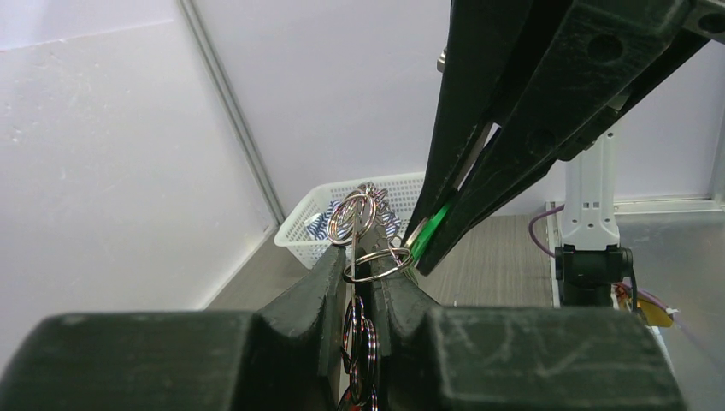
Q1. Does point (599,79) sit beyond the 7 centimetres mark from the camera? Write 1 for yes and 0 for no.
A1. 1

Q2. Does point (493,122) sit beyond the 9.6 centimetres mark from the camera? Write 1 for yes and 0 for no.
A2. 1

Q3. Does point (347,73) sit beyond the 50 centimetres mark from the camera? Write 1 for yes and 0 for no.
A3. 1

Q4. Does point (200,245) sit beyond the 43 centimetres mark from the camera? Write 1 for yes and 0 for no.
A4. 1

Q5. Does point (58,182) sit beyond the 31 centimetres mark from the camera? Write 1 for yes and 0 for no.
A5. 1

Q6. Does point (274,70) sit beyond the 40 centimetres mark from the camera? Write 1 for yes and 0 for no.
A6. 1

